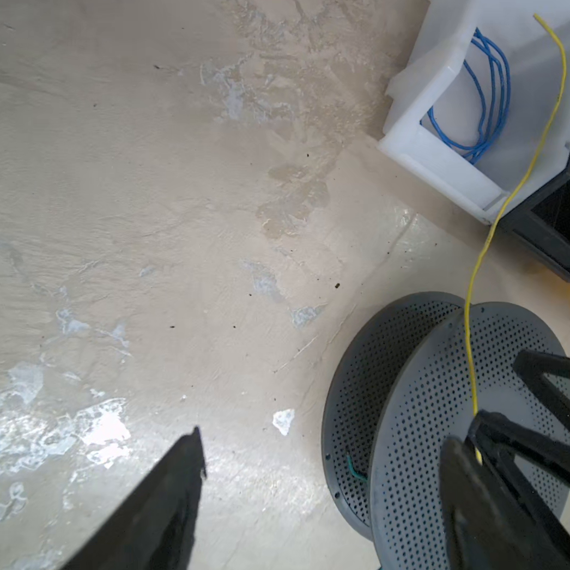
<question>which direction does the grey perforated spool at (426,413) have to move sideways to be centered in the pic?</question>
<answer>left</answer>
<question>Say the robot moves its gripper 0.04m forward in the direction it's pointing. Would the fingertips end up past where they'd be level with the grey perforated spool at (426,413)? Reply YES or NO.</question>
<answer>NO</answer>
